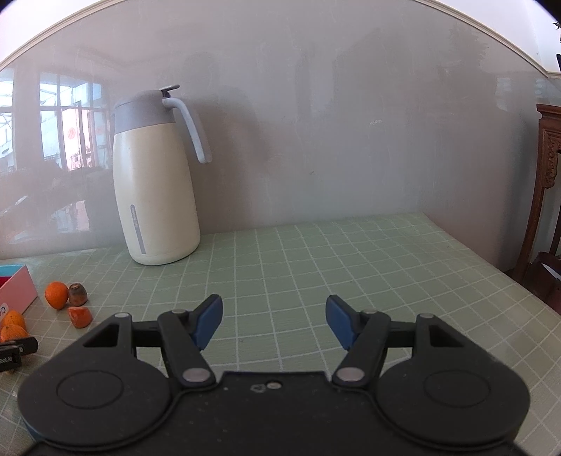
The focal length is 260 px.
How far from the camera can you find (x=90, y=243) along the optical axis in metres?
0.474

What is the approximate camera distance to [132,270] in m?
0.361

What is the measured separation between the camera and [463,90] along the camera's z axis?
43.6cm

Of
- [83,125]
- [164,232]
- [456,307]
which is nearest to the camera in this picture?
[456,307]

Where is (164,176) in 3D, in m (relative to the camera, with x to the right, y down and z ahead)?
(-0.154, -0.087, 0.337)

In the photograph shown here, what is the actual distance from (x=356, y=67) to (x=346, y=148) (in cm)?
17.1

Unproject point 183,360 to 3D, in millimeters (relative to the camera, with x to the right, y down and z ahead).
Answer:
(-24, 32, 62)

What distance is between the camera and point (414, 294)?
0.269m

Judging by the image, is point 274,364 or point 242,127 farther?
point 242,127

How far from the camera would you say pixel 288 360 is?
206 mm

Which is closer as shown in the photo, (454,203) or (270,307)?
(270,307)

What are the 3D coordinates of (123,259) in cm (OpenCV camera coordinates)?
(-26.1, 3.6, 39.8)

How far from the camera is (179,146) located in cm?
35.1

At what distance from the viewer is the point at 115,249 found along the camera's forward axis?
440 mm

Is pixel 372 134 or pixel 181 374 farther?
pixel 372 134

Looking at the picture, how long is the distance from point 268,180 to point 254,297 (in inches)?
9.92

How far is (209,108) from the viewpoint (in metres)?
0.414

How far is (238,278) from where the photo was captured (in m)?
0.332

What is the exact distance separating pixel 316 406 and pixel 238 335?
0.205 m

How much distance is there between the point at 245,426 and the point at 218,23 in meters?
0.538

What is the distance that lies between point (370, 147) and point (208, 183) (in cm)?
31.9

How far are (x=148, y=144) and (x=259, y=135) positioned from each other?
7.98 inches

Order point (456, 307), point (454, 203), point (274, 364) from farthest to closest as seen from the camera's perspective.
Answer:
point (454, 203)
point (456, 307)
point (274, 364)
